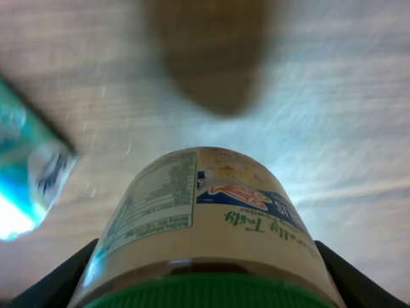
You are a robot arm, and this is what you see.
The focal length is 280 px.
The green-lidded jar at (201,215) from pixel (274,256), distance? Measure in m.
Around 0.020 m, point to point.
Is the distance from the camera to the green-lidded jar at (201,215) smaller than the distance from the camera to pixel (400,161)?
yes
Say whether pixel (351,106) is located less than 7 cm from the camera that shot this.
no
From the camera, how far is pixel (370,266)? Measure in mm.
I'd estimate 226 mm.
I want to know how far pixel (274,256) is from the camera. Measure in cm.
It's about 6.4 cm away.
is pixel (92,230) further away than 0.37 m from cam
no
